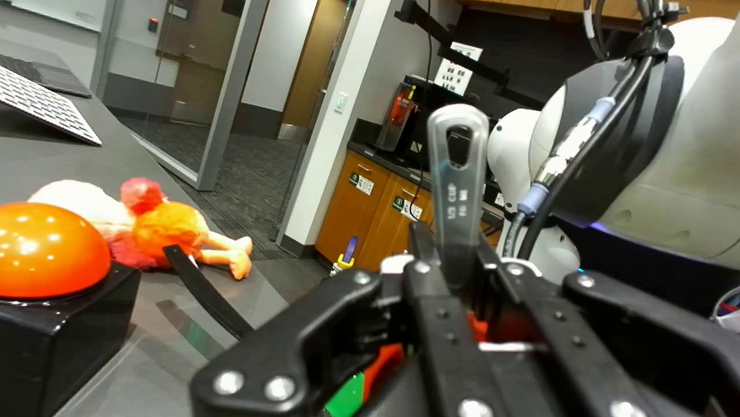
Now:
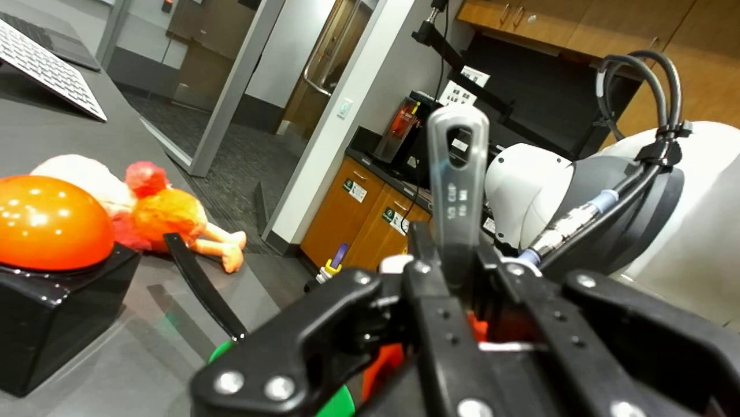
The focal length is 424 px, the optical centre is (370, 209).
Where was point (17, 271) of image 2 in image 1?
[15, 302]
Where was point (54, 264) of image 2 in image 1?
[48, 291]
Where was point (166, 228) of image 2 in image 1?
[168, 242]
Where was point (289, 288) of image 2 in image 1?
[307, 290]
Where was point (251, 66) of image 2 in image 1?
[243, 74]
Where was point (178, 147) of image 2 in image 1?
[182, 164]
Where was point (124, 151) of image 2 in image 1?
[122, 172]
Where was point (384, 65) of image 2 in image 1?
[375, 54]
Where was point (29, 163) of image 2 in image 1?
[25, 195]
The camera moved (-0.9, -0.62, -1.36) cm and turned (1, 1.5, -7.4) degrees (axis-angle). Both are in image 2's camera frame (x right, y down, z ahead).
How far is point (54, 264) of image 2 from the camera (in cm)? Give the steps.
Same point in image 1: (48, 291)
Lens distortion: small
Corrected for the turn = (48, 291) rotated by (-1, -1.5, 7.4) degrees = (21, 257)
Parallax in x = 21 - 54 = -33 px
Pixels from centre = 21 - 370 = -349 px
Depth = (focal length × move right - pixels from centre × move ahead) / parallax = (424 × (-0.9) - (-349) × (-1.36)) / (-33) = (-381.6 - 474.64) / (-33) = -856.24 / (-33) = 25.9 cm
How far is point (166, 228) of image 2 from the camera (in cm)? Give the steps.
Same point in image 1: (168, 242)
Lens distortion: small
Corrected for the turn = (168, 242) rotated by (-1, -1.5, 7.4) degrees = (151, 223)
Parallax in x = 151 - 166 = -15 px
Pixels from centre = 151 - 370 = -219 px
Depth = (focal length × move right - pixels from centre × move ahead) / parallax = (424 × (-0.9) - (-219) × (-1.36)) / (-15) = (-381.6 - 297.84) / (-15) = -679.44 / (-15) = 45.3 cm
